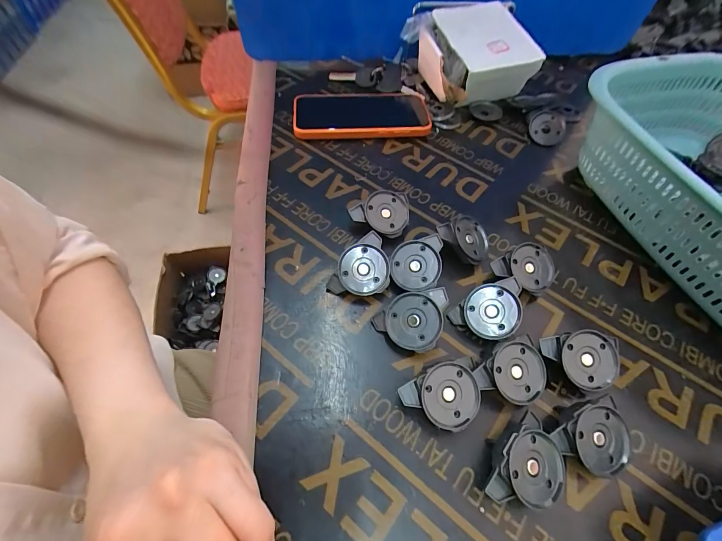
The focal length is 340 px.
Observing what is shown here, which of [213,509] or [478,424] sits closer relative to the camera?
[213,509]

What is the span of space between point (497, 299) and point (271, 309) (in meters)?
0.182

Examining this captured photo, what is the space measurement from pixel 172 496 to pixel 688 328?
1.293ft

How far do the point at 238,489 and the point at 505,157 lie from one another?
0.416 meters

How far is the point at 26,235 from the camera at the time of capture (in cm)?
25.0

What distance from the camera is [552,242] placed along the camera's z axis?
333mm

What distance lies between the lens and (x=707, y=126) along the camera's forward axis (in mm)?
395

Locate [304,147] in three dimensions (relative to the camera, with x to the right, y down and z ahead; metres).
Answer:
(-0.066, -0.144, 0.394)

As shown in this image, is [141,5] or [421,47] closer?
[421,47]

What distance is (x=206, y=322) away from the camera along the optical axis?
30.89 inches

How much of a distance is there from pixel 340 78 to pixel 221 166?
1051 mm

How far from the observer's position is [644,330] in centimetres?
28.5

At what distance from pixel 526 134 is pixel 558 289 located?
22.8cm

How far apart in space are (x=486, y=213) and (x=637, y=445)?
0.221 meters

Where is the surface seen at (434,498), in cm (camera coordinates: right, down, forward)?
(4.6, 14.4, 21.2)

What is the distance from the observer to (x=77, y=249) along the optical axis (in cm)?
29.0

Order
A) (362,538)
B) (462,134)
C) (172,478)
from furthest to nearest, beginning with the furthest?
(462,134), (362,538), (172,478)

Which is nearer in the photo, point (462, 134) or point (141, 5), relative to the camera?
point (462, 134)

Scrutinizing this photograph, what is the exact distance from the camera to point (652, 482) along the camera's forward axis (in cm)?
22.3

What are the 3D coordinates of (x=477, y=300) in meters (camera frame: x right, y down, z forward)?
(0.093, 0.024, 0.268)

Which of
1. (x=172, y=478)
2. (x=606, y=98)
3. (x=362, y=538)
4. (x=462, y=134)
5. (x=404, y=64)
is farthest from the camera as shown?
(x=404, y=64)

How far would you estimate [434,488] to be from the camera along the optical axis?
21.5 cm

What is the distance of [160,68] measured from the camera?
2.992ft
